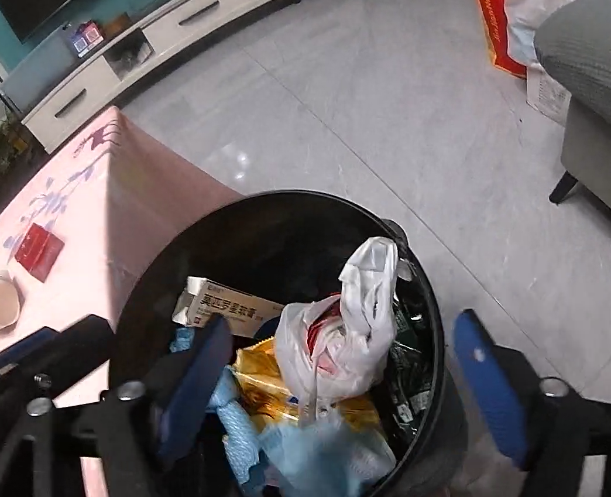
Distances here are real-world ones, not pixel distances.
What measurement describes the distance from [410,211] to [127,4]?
1.92m

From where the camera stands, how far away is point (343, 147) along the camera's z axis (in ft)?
2.85

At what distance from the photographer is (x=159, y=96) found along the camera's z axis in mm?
1548

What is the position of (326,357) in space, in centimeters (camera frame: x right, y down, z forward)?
(1.0, 5.8, 18.6)

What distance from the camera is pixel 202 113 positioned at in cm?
125.8

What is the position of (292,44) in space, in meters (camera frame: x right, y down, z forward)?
(-0.072, -0.847, 1.333)

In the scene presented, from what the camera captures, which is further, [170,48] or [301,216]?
[170,48]

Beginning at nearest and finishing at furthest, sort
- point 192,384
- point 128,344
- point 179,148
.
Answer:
point 192,384
point 128,344
point 179,148

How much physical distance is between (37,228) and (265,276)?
310 mm

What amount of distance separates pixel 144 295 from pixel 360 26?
54.50 inches

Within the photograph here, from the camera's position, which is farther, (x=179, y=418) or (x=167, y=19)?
(x=167, y=19)

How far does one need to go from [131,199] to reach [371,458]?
392mm

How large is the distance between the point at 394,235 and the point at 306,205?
7.3cm

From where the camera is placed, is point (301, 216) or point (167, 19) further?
point (167, 19)

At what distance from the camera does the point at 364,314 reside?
0.18m

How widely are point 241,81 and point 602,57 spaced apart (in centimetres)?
126.8

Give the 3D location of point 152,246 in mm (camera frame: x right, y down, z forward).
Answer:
(-182, 0, 402)

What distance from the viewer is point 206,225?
0.862ft

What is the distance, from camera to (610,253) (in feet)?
1.57

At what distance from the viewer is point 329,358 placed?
7.31 inches

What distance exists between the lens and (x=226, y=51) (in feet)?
5.10

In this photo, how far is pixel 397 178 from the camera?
2.484 feet

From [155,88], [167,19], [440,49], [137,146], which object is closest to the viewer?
[137,146]
